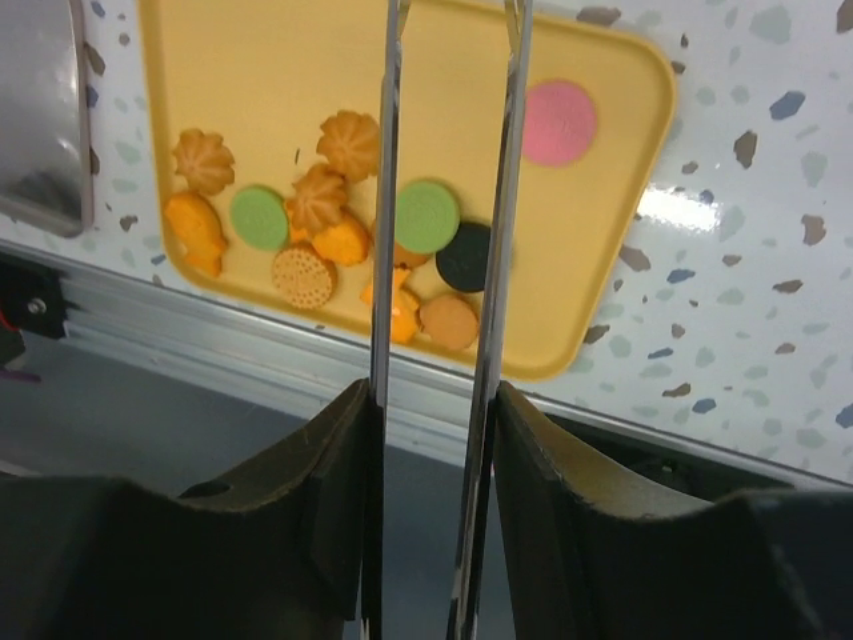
For a robot that picked up the yellow plastic tray at (256, 72), which way would it carry it to reach the pink disc at (561, 123), left or right in the frame?
Answer: right
To get to the yellow plastic tray at (256, 72), does the orange cookie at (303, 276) need to travel up or down in the frame?
Answer: up
In relation to the orange cookie, is the pink disc at (561, 123) right or left in the image?
Answer: right
Hey, the place where the black disc at (460, 263) is: how would the orange cookie at (303, 276) have to move to get there, in the camera's left/right, up/down and forward/back? (Unit: cm) Count right and down and forward as positive.
Answer: 10.9, -0.5, -3.2
Is the orange cookie too wide to fit in the gripper, which opens to 10 cm? Write 1 for yes and 0 for no.
Answer: 0
To reach the black disc at (460, 263), does the green disc at (259, 219) need to go left or right, judging by the image?
Answer: right
